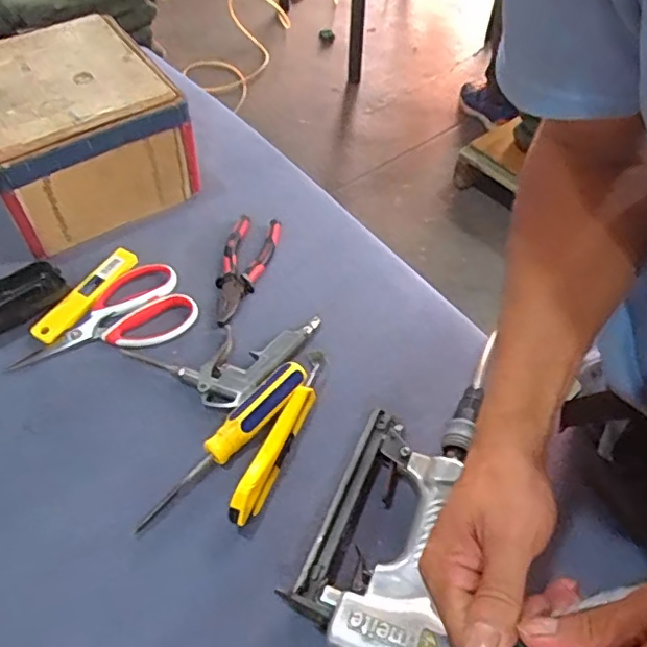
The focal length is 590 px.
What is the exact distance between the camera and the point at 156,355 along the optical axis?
575 millimetres

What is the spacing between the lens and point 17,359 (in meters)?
0.568

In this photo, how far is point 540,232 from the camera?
1.210 ft

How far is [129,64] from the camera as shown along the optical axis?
0.667m

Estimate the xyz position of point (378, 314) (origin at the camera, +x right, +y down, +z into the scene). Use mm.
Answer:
(57, -9, 626)

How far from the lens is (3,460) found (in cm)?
51.5

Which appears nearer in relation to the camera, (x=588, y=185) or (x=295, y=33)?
(x=588, y=185)

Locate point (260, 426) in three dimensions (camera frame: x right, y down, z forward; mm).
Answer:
(-55, 90, 514)

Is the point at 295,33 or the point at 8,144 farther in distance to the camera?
the point at 295,33

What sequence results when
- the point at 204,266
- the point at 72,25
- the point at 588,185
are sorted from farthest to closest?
the point at 72,25
the point at 204,266
the point at 588,185

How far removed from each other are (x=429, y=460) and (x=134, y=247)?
400 mm

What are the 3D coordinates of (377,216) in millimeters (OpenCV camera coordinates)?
(158, -316, 1788)

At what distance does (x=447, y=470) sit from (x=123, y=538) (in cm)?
27.2

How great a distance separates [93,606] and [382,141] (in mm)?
1806

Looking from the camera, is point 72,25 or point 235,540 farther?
point 72,25

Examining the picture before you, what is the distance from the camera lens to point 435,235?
1.735 m

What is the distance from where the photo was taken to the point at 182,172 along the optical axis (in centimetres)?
68.9

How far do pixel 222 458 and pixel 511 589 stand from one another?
0.285m

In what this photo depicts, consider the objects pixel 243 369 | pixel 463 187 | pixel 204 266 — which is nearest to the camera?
pixel 243 369

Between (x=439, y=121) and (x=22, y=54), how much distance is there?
5.293 ft

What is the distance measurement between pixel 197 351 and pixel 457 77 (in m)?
1.918

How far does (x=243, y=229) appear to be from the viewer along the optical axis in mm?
668

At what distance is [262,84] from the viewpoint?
7.198ft
